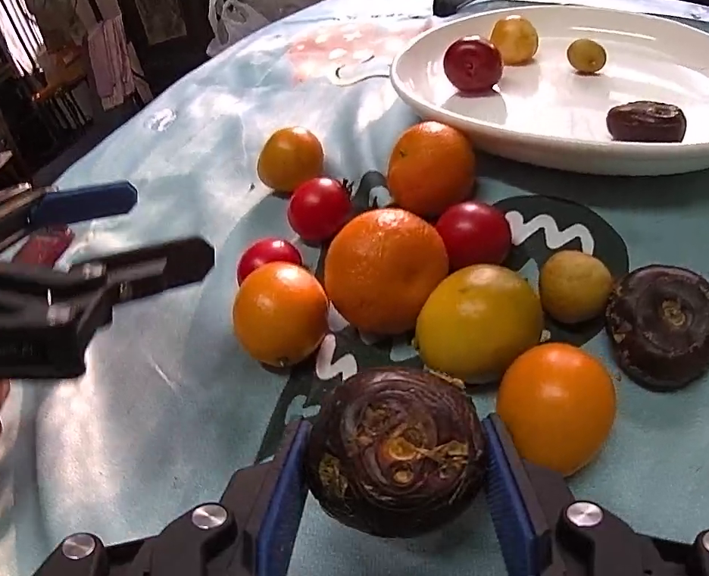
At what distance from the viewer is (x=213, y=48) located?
115.7 centimetres

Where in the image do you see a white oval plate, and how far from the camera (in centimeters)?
[669, 71], 25.8 centimeters

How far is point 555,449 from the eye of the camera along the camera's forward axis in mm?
111

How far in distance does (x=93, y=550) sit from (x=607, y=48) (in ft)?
1.353

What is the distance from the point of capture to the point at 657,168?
169 millimetres

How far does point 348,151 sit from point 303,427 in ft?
0.653

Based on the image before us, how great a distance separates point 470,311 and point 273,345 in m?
0.073

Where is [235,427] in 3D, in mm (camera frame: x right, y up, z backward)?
(-47, -53, -171)

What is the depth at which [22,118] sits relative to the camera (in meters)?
2.909

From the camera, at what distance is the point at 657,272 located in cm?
13.8

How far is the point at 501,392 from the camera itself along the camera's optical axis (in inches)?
5.05

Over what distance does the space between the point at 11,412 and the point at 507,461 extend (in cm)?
27.1

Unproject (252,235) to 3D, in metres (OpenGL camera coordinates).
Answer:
(-0.056, 0.029, -0.253)

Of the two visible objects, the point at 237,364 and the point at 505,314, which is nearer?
the point at 505,314

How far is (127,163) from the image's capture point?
39.4cm

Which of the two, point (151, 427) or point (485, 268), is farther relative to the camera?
point (151, 427)

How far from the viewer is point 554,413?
0.112m

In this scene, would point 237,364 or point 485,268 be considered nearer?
point 485,268
